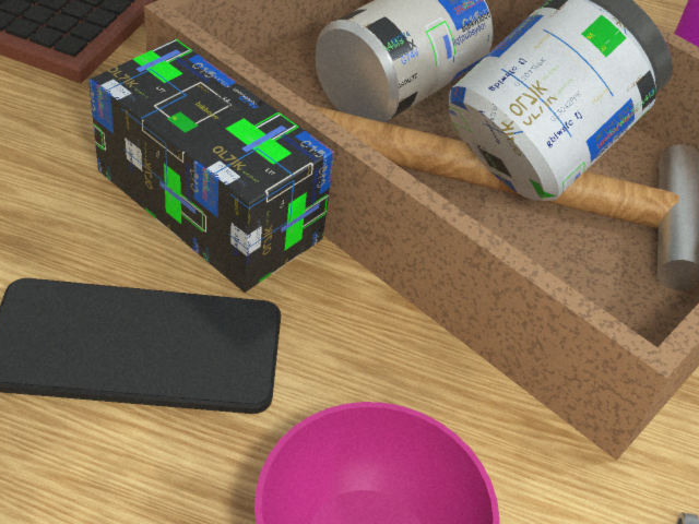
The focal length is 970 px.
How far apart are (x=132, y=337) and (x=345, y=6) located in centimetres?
34.8

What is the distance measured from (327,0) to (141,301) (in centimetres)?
30.4

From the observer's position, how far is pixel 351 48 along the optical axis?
621mm

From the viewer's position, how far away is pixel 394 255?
0.551 metres

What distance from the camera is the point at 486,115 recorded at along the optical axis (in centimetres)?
53.5

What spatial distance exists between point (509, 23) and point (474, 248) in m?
0.291

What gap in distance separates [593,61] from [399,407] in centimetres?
22.3

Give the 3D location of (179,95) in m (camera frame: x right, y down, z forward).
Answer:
(-0.097, -0.095, 0.552)

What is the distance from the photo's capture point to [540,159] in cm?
53.2

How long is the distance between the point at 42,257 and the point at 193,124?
11.7cm

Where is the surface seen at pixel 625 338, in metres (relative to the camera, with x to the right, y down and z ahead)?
(0.133, 0.037, 0.464)

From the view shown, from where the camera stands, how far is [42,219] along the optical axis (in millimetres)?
574

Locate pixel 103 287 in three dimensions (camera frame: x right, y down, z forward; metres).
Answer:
(-0.135, 0.014, 0.535)

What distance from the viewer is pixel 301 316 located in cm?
54.7

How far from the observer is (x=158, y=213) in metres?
0.577

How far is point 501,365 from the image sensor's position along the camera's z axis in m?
0.533

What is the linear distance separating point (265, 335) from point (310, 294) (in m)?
0.046

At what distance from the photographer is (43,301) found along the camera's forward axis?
52.4 cm
